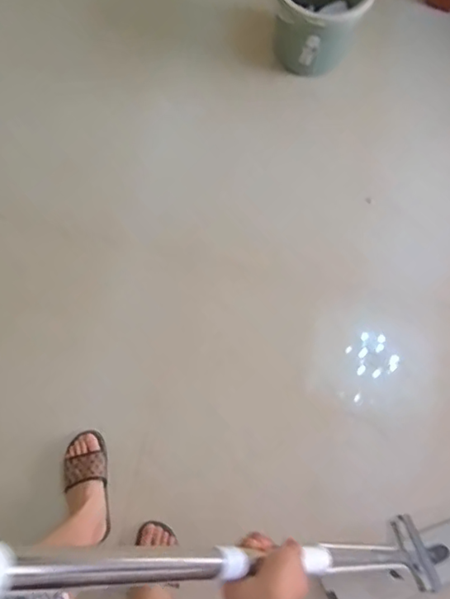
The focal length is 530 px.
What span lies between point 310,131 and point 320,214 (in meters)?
0.286

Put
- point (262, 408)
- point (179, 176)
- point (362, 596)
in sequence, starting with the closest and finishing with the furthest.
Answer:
point (362, 596)
point (262, 408)
point (179, 176)

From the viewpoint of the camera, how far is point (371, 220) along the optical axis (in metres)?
1.849

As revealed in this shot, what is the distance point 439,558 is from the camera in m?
1.204

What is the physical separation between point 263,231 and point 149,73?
2.167ft

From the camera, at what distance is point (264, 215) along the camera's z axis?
1768mm

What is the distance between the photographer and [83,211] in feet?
4.899

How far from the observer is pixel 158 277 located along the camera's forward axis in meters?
1.524

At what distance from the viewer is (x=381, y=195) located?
1861 mm

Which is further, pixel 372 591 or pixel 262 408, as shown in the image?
pixel 262 408

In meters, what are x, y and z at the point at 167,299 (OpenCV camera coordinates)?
(-0.164, -0.002, 1.514)

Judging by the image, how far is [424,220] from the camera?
185.6 cm

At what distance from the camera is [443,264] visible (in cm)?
181.7

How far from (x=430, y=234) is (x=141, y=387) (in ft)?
3.685

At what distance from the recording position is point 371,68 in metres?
1.726

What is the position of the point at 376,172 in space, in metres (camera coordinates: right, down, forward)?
(0.524, -0.443, 1.839)

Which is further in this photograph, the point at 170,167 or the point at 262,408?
the point at 170,167

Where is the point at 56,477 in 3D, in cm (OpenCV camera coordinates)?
(-39.4, 41.5, 126.6)

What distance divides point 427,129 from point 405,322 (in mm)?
655

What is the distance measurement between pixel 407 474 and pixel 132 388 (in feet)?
2.398

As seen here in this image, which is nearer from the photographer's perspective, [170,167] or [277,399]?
[277,399]

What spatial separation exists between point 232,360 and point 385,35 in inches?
52.62

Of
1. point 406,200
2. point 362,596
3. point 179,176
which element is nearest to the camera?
point 362,596
